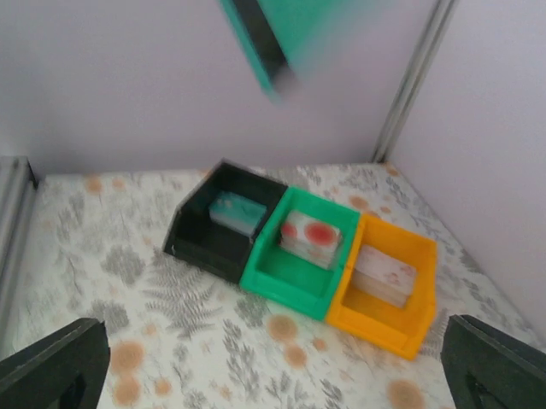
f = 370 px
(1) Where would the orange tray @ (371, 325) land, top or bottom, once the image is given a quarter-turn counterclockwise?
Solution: Top.
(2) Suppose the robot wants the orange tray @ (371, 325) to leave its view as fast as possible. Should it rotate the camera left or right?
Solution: Left.
